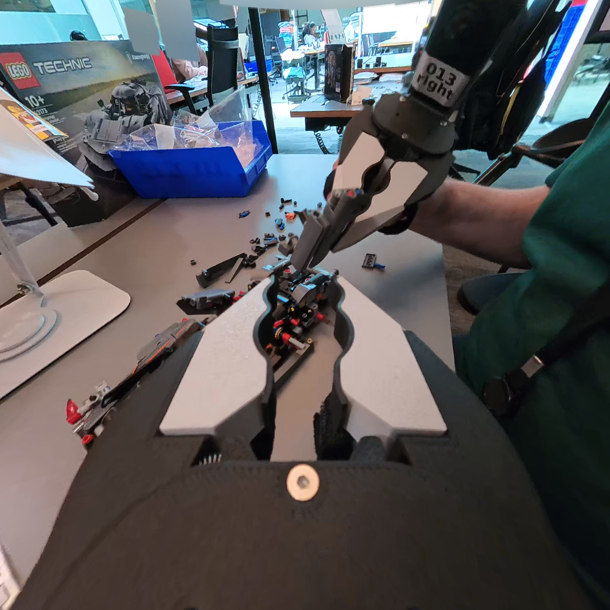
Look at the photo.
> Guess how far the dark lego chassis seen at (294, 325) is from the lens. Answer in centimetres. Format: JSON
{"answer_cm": 26.9}
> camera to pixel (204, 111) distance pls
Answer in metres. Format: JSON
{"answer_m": 2.525}
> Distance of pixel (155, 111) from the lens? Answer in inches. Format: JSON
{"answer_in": 25.5}
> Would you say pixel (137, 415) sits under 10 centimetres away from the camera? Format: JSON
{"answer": true}
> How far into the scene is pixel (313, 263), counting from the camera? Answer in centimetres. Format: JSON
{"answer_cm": 18.8}
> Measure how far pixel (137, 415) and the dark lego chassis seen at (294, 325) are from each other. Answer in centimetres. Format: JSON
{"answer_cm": 20.7}
